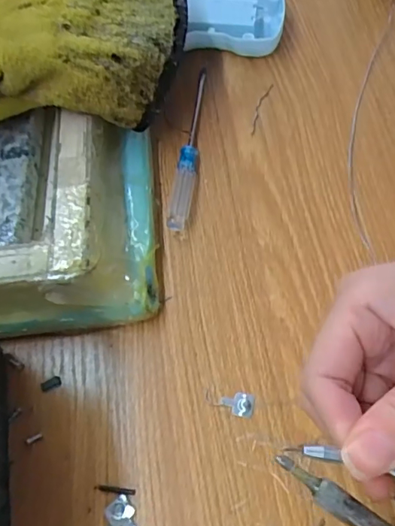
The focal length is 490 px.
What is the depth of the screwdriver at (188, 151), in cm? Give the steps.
Edge pixels: (206, 70), (173, 230)
Real span parallel to the image plane ~ 9.4 cm
Apparent span = sqrt((206 - 173)**2 + (230 - 70)**2) = 163 px
Distance from the camera = focal length * real span / apparent span = 490 * 9.4 / 163 = 28.3 cm
